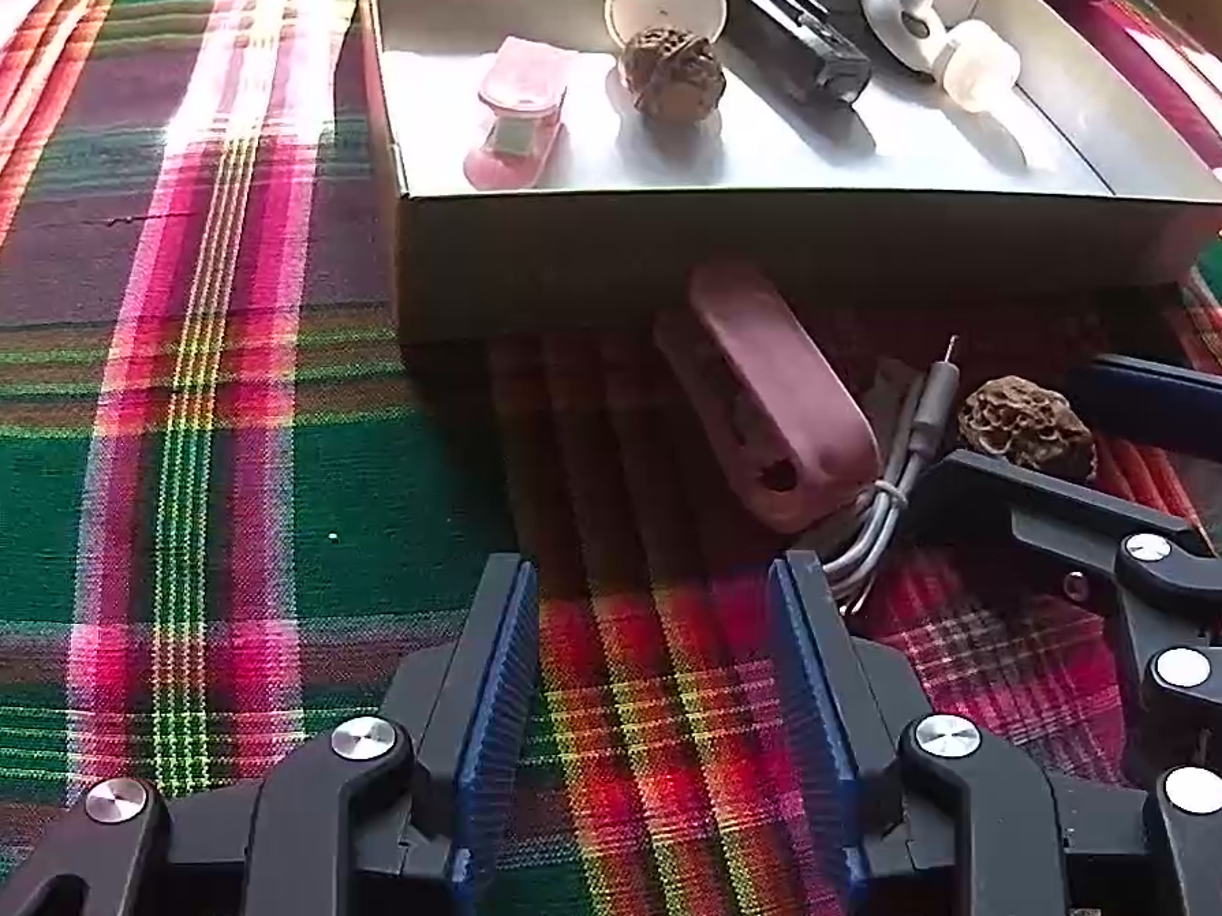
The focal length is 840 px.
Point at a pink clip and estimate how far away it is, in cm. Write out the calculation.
Location: (788, 430)
Edge pixels: (691, 274), (833, 510)
Size in pixels = sqrt((833 - 691)**2 + (510 - 274)**2) = 275 px
Real size ~ 4.7 cm
Depth = focal length * real size / size in pixels = 840 * 4.7 / 275 = 14.4 cm
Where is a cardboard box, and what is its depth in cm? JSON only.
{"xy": [894, 197], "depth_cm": 16.0}
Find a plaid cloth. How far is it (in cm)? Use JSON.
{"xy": [15, 449], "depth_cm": 12.1}
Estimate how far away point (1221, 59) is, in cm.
67.1
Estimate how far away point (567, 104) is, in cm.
21.3
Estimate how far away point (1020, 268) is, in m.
0.20
